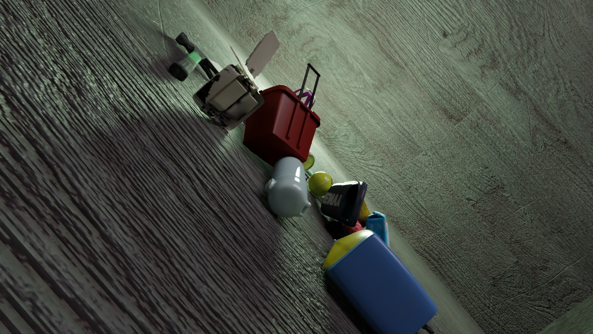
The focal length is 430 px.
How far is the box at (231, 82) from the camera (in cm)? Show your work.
Edge pixels: (199, 109), (279, 44)
Physical size across the view ~ 18.8 cm
Apparent size = sqrt((279 - 199)**2 + (109 - 44)**2) = 103 px
Depth = focal length * physical size / apparent size = 430 * 18.8 / 103 = 78.5 cm
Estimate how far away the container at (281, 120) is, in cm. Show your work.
Edge pixels: (310, 63), (270, 165)
Physical size across the view ~ 23.2 cm
Apparent size = sqrt((310 - 270)**2 + (165 - 63)**2) = 110 px
Depth = focal length * physical size / apparent size = 430 * 23.2 / 110 = 90.7 cm
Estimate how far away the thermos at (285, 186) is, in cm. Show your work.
Edge pixels: (288, 156), (288, 217)
Physical size across the view ~ 10.9 cm
Apparent size = 217 - 156 = 61 px
Depth = focal length * physical size / apparent size = 430 * 10.9 / 61 = 76.8 cm
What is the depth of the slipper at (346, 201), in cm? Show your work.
Edge pixels: (361, 181), (347, 225)
Physical size across the view ~ 11.5 cm
Apparent size = sqrt((361 - 347)**2 + (225 - 181)**2) = 46 px
Depth = focal length * physical size / apparent size = 430 * 11.5 / 46 = 107.5 cm
